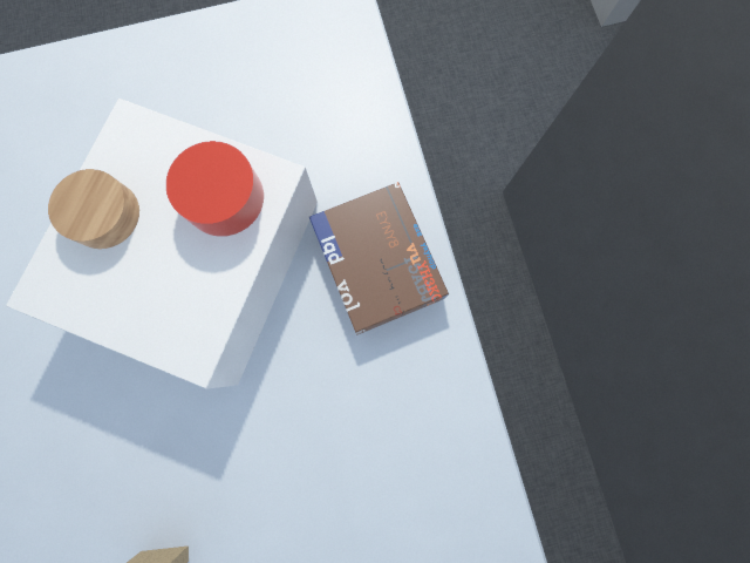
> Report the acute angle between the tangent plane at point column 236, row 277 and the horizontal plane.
approximately 0°
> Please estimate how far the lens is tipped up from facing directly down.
approximately 11°
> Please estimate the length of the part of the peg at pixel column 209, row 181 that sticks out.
approximately 2.5 centimeters
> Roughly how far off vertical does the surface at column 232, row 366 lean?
approximately 0°
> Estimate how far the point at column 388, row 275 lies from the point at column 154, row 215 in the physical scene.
approximately 15.0 centimeters
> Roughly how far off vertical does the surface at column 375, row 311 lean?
approximately 90°
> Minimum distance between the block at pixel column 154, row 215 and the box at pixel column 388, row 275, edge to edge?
approximately 0.5 centimeters
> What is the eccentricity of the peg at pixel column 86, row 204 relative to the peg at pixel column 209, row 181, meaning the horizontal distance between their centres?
approximately 7.3 centimeters
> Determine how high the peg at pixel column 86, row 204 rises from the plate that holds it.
approximately 1.8 centimeters
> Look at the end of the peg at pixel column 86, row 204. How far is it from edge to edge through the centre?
approximately 4.3 centimeters
